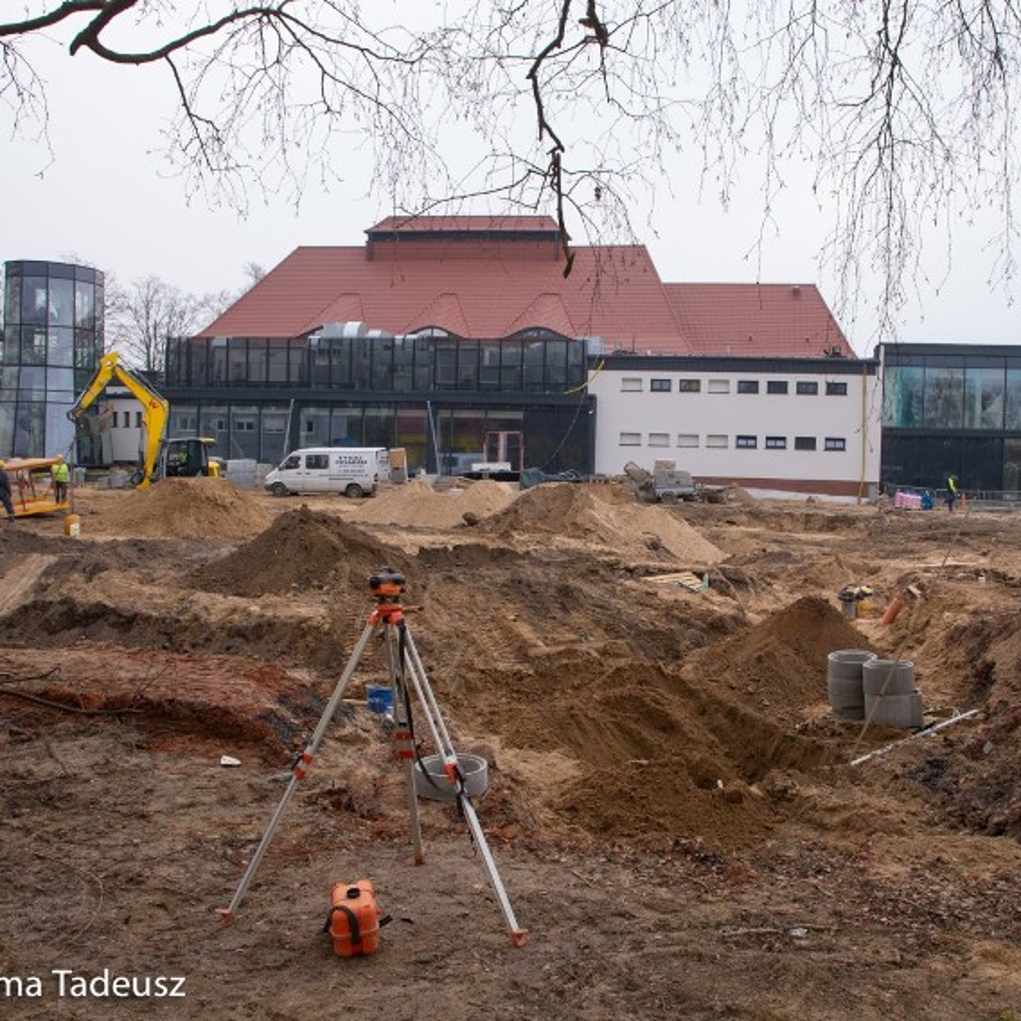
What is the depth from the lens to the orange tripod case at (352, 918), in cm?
460.9
